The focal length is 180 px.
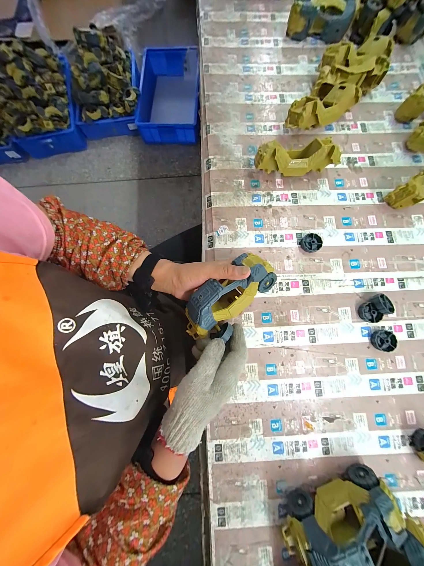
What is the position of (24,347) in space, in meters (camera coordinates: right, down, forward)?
(-0.165, 0.057, 0.158)

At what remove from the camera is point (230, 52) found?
482 millimetres

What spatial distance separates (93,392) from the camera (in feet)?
0.658

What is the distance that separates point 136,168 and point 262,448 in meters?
1.563

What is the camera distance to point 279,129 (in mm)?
431

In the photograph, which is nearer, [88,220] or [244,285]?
[244,285]

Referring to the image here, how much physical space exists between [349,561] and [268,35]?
107.7 cm

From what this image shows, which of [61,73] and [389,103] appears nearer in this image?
[389,103]

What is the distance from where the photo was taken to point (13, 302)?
0.162m

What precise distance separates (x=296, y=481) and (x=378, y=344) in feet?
0.928

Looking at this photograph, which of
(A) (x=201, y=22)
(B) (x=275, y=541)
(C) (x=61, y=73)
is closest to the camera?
(B) (x=275, y=541)

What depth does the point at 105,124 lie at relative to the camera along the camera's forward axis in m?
1.200

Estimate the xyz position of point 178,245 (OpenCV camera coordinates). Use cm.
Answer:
(-9.7, -11.1, 52.5)

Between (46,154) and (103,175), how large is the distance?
16.62 inches

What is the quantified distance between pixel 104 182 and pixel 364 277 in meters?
1.524

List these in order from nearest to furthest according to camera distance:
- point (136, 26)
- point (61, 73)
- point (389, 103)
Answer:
point (389, 103)
point (61, 73)
point (136, 26)

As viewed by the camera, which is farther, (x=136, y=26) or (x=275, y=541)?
(x=136, y=26)

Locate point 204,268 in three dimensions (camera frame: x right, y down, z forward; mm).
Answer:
(-11, -22, 274)

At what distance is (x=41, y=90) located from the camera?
1100mm

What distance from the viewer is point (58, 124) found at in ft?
3.736

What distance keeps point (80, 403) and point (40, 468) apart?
1.87 inches

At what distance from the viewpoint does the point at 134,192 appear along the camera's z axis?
1202 millimetres

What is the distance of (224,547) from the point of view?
0.292 meters
